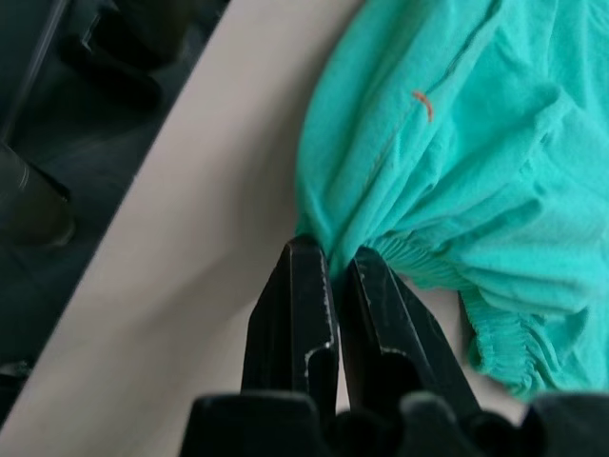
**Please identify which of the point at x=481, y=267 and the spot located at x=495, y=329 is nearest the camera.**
the point at x=481, y=267

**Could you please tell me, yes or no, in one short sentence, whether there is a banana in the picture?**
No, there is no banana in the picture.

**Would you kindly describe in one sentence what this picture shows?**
A black gripper is pinching a piece of turquoise fabric with a gathered edge on a pale surface, with a dark floor visible to the left.

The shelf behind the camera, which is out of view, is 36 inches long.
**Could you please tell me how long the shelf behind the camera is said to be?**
36 inches

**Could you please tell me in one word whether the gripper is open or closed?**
Closed

